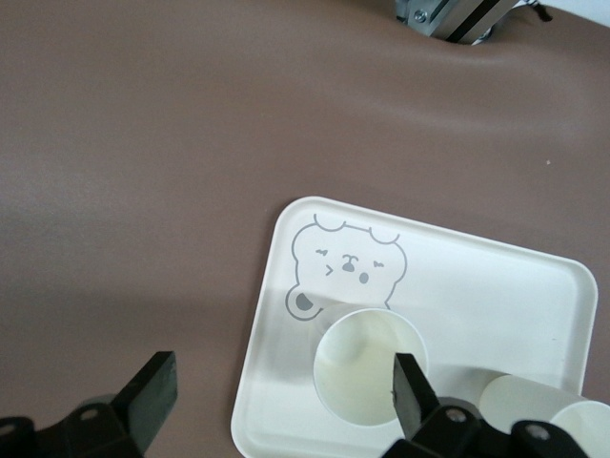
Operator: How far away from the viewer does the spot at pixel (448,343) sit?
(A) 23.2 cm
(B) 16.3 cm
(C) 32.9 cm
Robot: C
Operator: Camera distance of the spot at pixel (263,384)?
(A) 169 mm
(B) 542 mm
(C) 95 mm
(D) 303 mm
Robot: D
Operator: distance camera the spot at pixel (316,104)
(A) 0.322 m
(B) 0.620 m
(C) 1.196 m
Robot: A
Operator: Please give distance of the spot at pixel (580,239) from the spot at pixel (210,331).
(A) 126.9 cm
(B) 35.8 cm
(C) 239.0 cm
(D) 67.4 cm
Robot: B
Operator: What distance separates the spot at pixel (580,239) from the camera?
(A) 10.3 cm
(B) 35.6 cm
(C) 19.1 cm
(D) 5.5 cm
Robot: B
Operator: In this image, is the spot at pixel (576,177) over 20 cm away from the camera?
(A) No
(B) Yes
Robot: B
